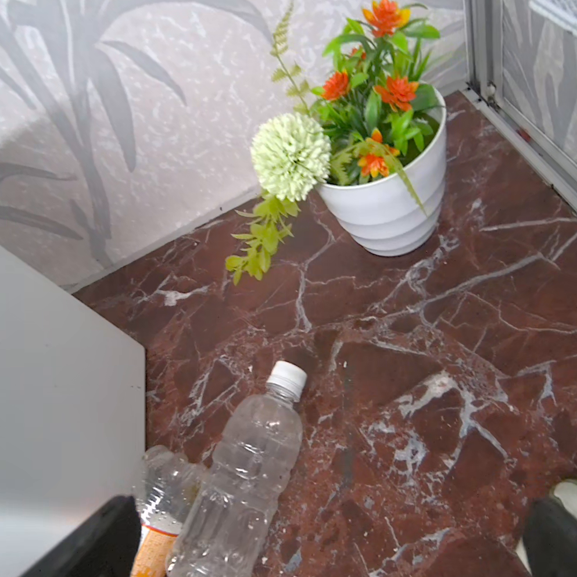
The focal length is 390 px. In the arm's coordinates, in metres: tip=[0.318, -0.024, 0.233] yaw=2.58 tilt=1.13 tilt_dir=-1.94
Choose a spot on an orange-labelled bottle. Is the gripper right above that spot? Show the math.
Orange-labelled bottle: pixel (153, 542)
Spot straight below the gripper: (445, 564)
Gap right in the picture ≈ -0.208 m
Gap up in the picture ≈ 0.017 m
Picture right, in the arm's axes = (cos(yaw), sin(yaw)) = (cos(2.58), sin(2.58)) = (-0.846, 0.533)
Picture up, in the arm's axes = (-sin(yaw), cos(yaw)) = (-0.533, -0.846)
Move = gap right · picture right + gap up · picture up = -0.208 · (-0.846, 0.533) + 0.017 · (-0.533, -0.846) = (0.167, -0.125) m
New position = tip + move = (0.318, -0.024) + (0.167, -0.125) = (0.485, -0.149) m
Length of the move = √(0.167² + (-0.125)²) = 0.209 m
Lined up (within 0.02 m)? 0.209 ≥ 0.02, so no
